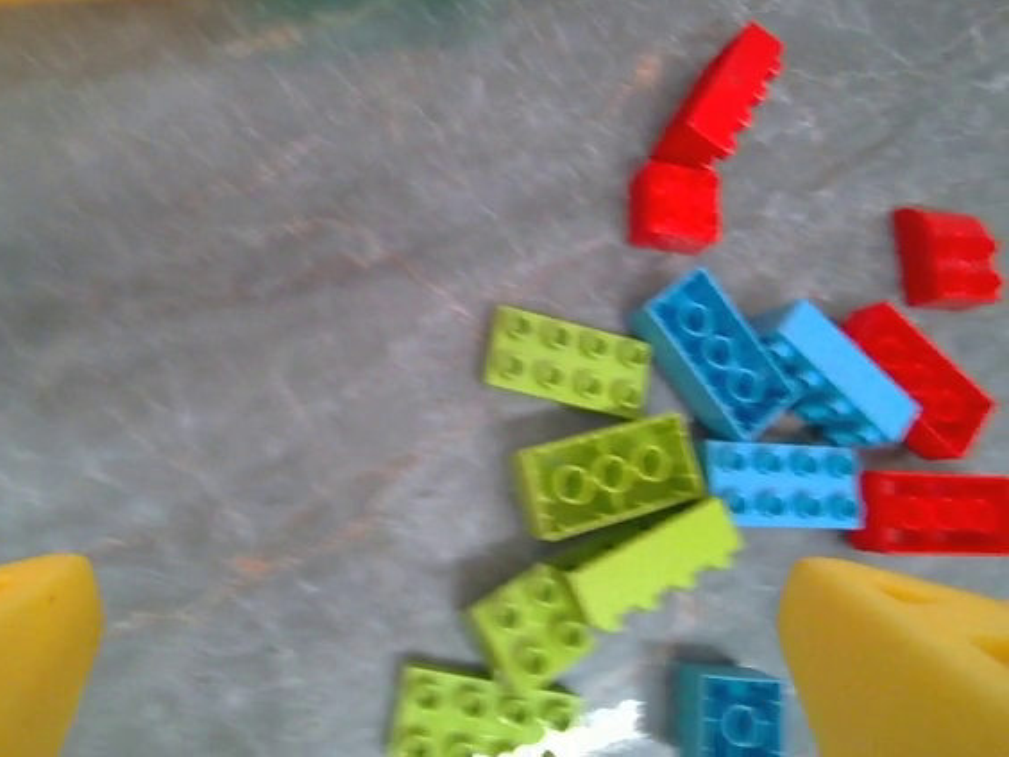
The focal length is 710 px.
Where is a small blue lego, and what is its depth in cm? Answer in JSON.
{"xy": [709, 353], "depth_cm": 28.2}
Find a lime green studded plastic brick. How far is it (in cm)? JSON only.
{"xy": [562, 362], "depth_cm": 27.4}
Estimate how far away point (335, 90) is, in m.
0.290
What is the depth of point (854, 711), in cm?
7.9
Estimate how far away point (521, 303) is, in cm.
28.6
